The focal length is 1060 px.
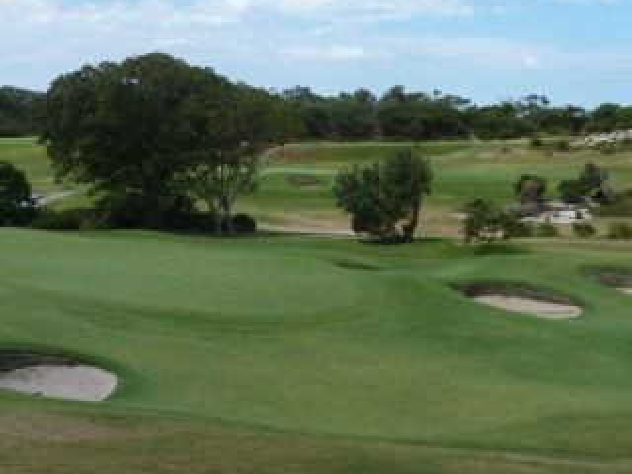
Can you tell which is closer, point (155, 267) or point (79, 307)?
point (79, 307)

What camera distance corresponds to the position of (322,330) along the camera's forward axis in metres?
28.5

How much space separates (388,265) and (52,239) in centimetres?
1357

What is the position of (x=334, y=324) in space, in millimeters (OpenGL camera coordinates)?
(507, -2400, -29166)

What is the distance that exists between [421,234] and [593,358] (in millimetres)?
40671

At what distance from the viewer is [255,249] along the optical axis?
45.5m

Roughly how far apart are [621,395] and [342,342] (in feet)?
23.6

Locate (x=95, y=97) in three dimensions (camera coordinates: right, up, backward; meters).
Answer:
(-13.12, 8.29, -62.88)

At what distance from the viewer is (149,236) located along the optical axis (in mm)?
51848

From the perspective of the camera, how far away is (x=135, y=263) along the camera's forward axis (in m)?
36.6

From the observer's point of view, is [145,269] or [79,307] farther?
[145,269]

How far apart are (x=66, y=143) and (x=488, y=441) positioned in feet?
159

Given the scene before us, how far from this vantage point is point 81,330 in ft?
84.5

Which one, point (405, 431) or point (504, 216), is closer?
point (405, 431)

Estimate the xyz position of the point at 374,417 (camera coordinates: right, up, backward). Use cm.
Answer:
(117, -364, -2153)

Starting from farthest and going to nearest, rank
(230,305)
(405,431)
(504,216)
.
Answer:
(504,216) → (230,305) → (405,431)

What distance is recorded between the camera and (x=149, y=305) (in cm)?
2901

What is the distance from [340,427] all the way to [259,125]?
43.3 meters

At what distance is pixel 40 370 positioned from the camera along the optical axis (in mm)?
23475

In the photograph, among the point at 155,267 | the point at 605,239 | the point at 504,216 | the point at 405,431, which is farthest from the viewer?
the point at 605,239

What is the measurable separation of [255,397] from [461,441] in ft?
16.1

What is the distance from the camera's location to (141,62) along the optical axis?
64.3m

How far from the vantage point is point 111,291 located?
3068 centimetres
